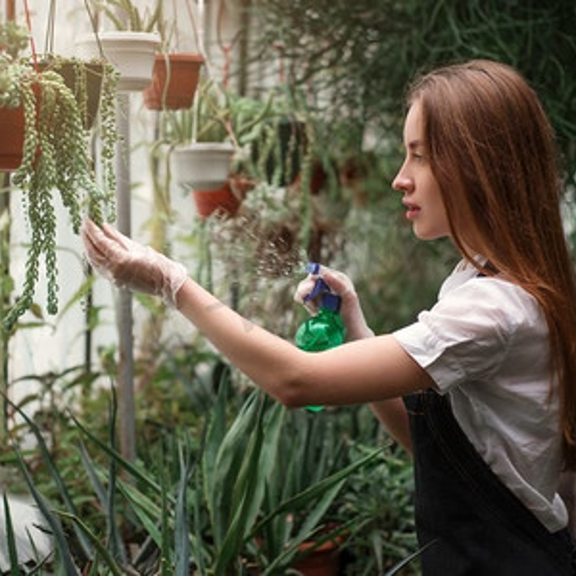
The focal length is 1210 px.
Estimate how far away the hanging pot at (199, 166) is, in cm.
307.0
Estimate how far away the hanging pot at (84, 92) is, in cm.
183.6
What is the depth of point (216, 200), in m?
3.395
